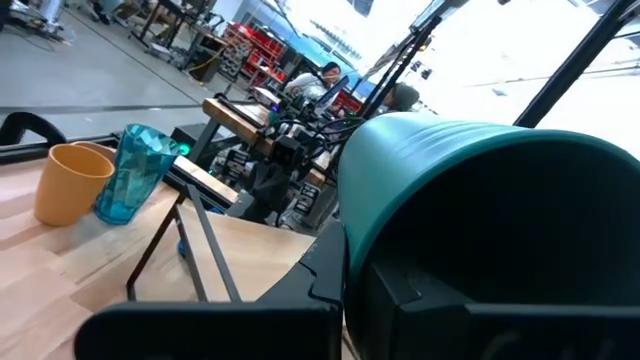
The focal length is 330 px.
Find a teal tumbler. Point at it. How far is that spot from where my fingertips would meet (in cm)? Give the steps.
Where the fingertips would meet: pixel (352, 239), depth: about 11.0 cm
Teal tumbler: pixel (147, 151), depth: about 50.1 cm
Forward = object depth - fingertip depth = 50.1 - 11.0 = 39.1 cm
Right of the fingertips: about -28.2 cm
Down from the fingertips: about -6.8 cm
Straight-line distance = sqrt(forward^2 + right^2 + down^2) = sqrt(39.1^2 + (-28.2)^2 + (-6.8)^2) = 48.7 cm
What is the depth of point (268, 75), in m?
5.056
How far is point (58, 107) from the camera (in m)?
2.406
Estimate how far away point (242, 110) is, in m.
2.001
